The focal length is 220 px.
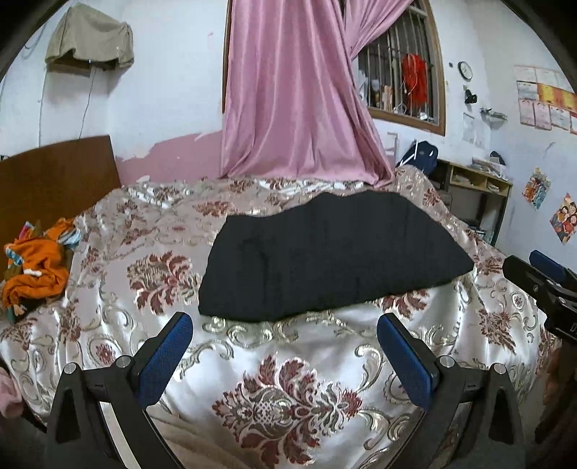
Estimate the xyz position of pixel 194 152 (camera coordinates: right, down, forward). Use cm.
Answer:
(-60.5, -66.8, 129.4)

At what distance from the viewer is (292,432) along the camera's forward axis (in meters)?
0.211

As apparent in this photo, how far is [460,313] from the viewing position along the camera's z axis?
290 mm

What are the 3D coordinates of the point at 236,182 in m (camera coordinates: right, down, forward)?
(-0.251, -0.359, 1.099)

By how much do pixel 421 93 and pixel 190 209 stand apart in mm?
1874

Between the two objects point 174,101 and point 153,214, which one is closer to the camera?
point 153,214

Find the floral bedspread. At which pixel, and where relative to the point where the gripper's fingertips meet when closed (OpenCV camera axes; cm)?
[289,361], offset (0.6, 11.9, 15.8)

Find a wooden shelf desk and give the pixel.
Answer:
[478, 187]

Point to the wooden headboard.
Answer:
[58, 177]

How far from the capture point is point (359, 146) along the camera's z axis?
1277 millimetres

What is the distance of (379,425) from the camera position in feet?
0.663

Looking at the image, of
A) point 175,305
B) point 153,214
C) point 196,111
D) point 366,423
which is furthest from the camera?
point 196,111

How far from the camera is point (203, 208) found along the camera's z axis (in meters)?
0.703

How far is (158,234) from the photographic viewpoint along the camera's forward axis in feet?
1.620

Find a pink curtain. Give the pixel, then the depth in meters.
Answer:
[296, 94], 1.130 meters

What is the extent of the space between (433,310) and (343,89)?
135.1 centimetres

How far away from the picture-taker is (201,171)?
1357 mm

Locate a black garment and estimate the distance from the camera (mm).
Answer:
(332, 256), 347 mm

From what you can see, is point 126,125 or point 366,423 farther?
point 126,125

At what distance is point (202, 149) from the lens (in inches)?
50.86

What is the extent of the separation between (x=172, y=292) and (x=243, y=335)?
15.1cm

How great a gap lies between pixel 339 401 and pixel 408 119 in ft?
6.047
